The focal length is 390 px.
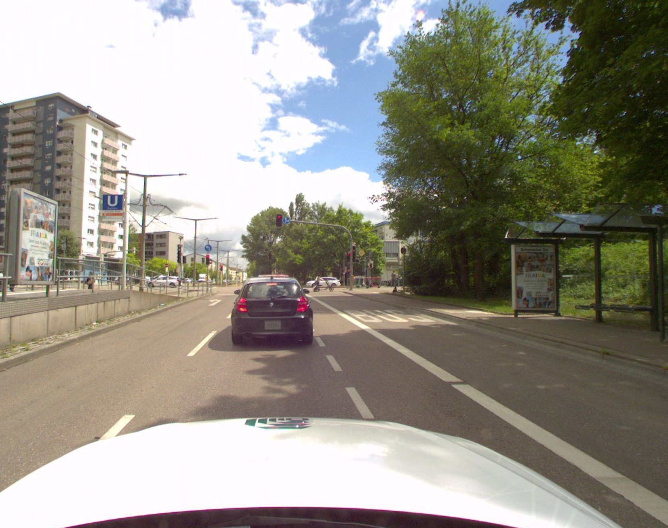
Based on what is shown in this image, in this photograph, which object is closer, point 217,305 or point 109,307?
point 109,307

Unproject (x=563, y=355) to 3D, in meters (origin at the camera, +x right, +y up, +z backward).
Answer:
(3.98, -1.61, -7.73)

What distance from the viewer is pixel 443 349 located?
790 cm

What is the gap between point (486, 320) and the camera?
11.5m

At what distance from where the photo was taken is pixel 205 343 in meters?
7.99

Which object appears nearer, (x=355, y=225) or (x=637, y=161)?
(x=637, y=161)

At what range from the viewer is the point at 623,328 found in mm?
10532

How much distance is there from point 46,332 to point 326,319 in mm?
7577

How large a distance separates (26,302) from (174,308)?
9.06 metres

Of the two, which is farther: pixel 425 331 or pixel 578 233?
pixel 578 233

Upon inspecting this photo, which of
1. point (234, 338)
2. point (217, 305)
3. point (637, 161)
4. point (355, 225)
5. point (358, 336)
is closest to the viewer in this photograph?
point (234, 338)

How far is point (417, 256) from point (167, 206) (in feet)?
65.2

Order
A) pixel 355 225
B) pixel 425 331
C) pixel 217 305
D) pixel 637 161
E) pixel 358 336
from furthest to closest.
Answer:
pixel 355 225
pixel 217 305
pixel 637 161
pixel 425 331
pixel 358 336

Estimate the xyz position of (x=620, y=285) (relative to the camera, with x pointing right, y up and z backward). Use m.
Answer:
(10.78, -0.84, -17.14)

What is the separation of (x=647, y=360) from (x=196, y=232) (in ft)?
175

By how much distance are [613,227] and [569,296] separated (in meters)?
9.20

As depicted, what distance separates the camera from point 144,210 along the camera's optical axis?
29.9 metres

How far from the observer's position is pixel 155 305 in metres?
15.3

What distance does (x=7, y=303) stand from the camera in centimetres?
628

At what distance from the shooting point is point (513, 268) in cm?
1318

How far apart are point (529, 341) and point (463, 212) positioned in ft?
28.7

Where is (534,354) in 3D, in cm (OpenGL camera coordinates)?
(347, -159, -762)

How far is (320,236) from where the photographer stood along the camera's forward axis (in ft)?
218
